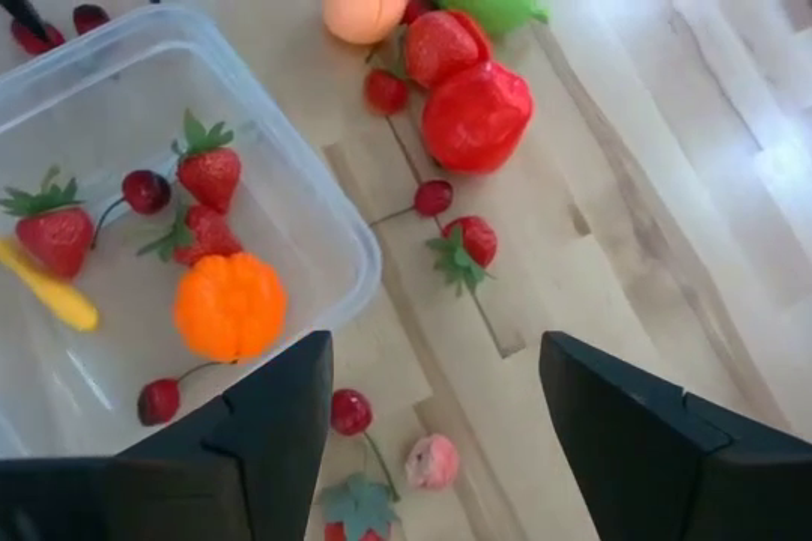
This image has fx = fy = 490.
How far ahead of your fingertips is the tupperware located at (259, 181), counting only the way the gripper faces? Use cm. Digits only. 18
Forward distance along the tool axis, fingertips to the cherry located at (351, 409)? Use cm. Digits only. 11
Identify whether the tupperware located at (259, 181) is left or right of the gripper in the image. left
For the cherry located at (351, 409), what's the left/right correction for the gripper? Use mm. left: 37
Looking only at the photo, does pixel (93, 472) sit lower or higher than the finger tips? lower
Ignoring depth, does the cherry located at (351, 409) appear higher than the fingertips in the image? no
